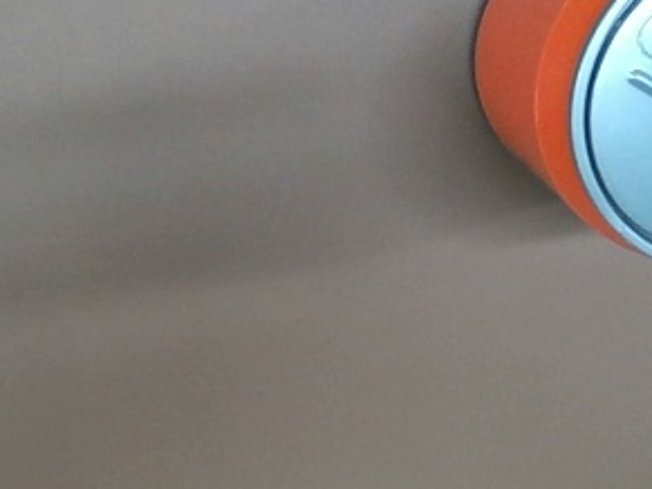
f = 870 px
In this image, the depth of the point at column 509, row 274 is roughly 0.652 m.
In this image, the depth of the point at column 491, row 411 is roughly 0.691 m.
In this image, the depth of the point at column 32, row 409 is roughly 0.690 m.
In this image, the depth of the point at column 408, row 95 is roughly 0.607 m.
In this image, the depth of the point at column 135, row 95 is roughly 0.604 m.
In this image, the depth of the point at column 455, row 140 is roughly 0.618 m.
